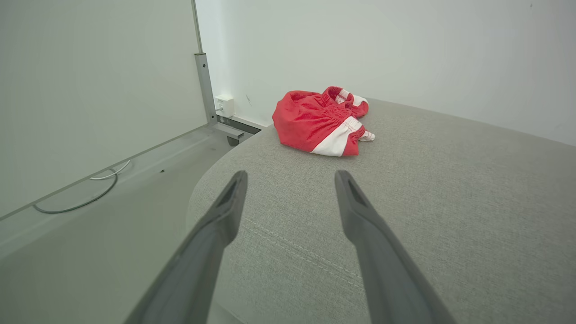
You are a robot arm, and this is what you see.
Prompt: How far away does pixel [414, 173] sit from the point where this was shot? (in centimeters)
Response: Pixel [414, 173] sits about 28.1 cm away.

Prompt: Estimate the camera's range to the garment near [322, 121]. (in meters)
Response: It's about 0.319 m away.

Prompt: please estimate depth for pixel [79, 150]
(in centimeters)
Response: That's 61.8 cm.

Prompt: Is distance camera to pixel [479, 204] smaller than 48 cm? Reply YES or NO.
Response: YES.

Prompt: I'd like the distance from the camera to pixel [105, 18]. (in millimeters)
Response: Depth: 561 mm.

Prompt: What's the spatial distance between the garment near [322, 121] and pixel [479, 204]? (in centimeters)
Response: Around 21.6 cm.

